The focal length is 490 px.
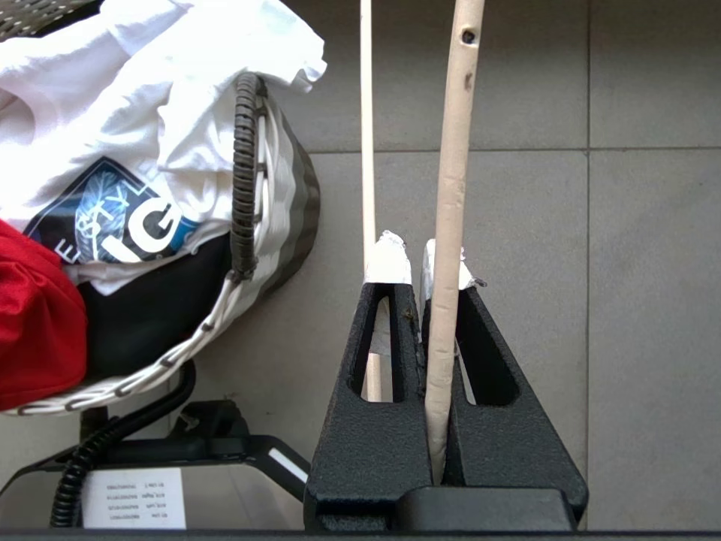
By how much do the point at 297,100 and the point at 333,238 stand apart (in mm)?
198

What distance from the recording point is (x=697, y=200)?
642 mm

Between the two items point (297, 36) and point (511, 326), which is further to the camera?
point (511, 326)

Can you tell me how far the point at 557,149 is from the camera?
25.75 inches

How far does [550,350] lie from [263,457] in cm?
40.5

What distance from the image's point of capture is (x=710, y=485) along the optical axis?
65.0 cm

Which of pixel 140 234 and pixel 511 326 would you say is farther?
pixel 511 326

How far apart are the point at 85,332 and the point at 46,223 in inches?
3.40

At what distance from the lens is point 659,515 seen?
2.150 feet

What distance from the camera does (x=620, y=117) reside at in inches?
25.36

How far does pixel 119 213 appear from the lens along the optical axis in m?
0.372

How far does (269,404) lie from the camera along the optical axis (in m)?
0.703

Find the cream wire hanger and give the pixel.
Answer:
(450, 150)

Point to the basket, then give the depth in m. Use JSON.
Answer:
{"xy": [190, 345], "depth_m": 0.354}

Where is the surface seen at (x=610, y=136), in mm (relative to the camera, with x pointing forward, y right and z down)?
(647, 337, -180)

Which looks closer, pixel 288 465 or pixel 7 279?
pixel 7 279

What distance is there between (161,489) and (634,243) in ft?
2.081

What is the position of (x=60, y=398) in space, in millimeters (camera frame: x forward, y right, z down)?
(381, -230, 98)

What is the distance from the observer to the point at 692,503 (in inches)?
25.68
